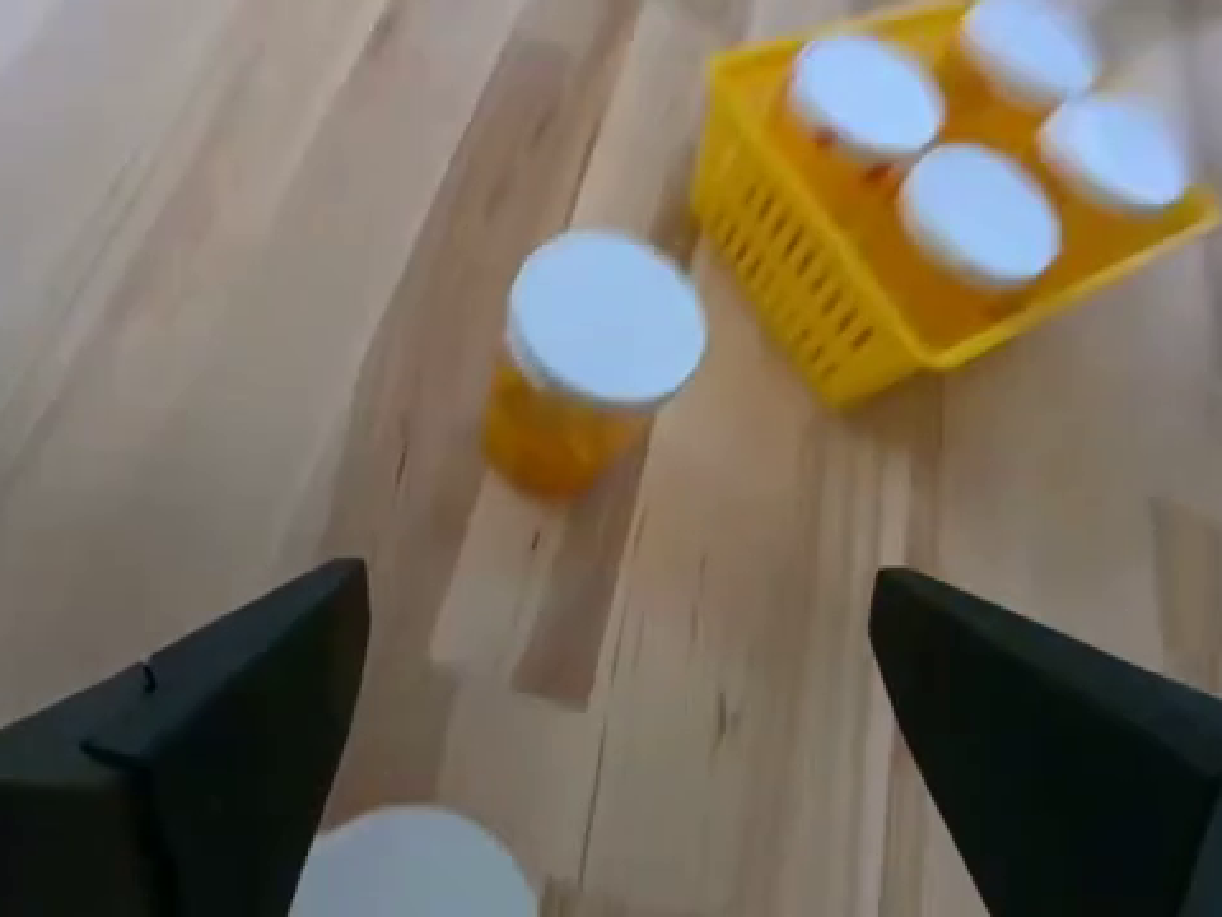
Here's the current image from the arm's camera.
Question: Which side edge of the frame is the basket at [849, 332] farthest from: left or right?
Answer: left

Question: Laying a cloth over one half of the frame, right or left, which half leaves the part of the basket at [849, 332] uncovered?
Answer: left

